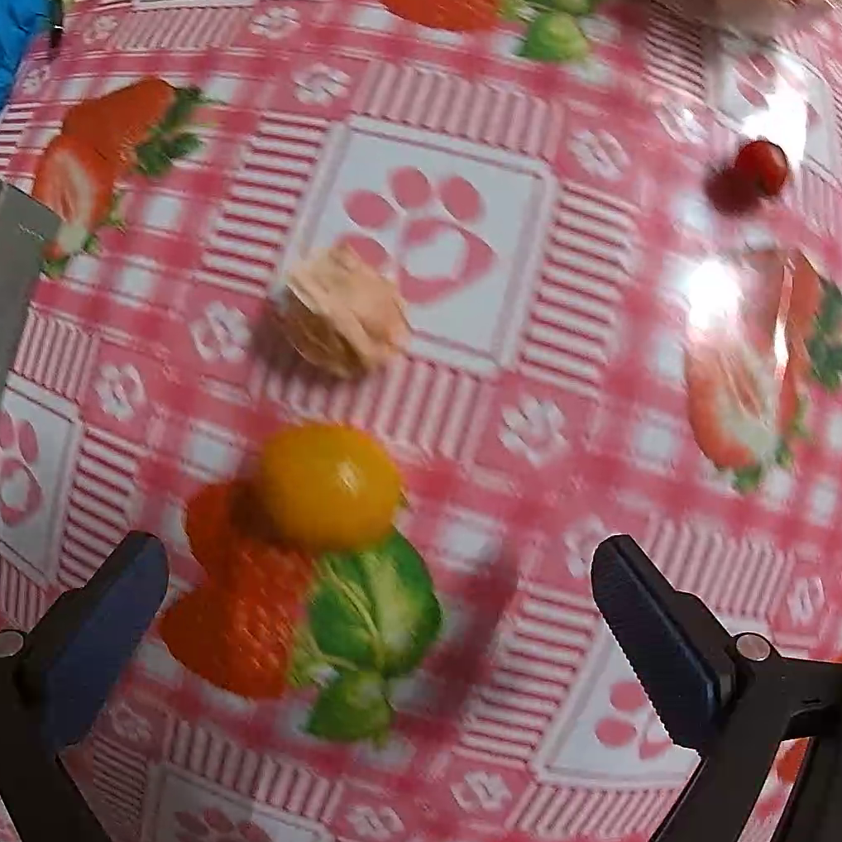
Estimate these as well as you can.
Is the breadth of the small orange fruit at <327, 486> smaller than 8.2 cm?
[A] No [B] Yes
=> B
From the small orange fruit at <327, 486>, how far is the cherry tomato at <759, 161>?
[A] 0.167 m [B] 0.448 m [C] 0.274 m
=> A
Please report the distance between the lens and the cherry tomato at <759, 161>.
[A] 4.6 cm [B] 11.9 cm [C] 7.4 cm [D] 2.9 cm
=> B
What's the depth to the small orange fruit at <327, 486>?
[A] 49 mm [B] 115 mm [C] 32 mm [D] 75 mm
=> B
